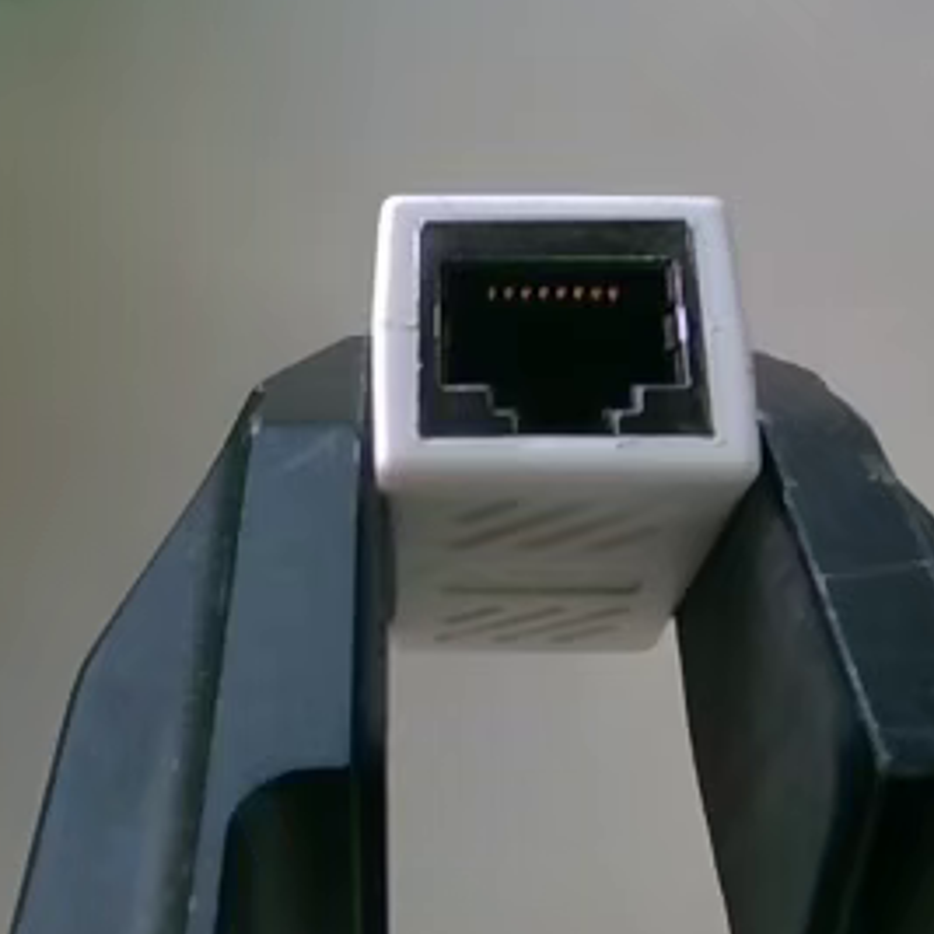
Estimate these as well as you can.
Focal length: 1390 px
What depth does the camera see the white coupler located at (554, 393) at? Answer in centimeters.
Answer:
around 8.0 cm
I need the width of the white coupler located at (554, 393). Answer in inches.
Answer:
around 0.8 in
